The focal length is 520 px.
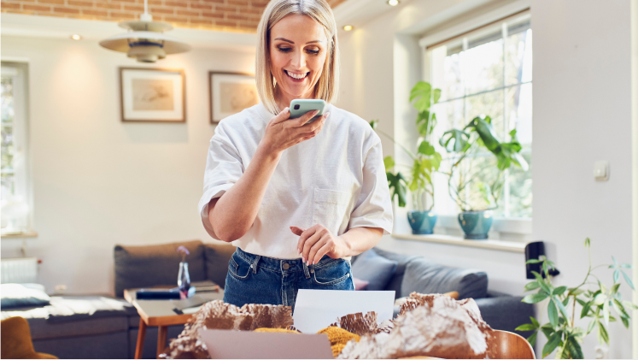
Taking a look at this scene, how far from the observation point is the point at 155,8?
4809 millimetres

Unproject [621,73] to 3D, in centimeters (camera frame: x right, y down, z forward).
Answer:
(126, -44, 214)

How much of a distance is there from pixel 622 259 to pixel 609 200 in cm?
25

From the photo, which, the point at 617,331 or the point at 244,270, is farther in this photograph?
the point at 617,331

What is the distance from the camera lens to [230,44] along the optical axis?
194 inches

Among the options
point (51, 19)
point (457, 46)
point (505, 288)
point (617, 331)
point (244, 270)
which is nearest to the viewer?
point (244, 270)

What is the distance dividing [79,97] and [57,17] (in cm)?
69

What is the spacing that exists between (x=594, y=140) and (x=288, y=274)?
6.10ft

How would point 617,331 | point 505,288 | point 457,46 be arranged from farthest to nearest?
point 457,46, point 505,288, point 617,331

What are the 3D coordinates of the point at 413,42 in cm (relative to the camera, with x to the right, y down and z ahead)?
(73, -105, 395)

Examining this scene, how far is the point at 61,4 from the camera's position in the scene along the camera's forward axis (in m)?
4.45

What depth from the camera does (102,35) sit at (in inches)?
177

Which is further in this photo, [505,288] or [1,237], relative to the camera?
[1,237]

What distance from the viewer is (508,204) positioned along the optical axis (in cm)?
320

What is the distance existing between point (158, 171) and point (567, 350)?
151 inches

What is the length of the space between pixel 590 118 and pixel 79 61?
4196mm

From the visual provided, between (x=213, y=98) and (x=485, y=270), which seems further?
(x=213, y=98)

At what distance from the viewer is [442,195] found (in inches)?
151

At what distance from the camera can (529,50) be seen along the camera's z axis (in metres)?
3.02

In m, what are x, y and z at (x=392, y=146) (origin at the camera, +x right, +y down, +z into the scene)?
(0.56, -0.25, 3.90)

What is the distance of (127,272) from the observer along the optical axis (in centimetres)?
432

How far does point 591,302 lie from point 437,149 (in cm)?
196

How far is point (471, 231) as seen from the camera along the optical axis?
10.4 feet
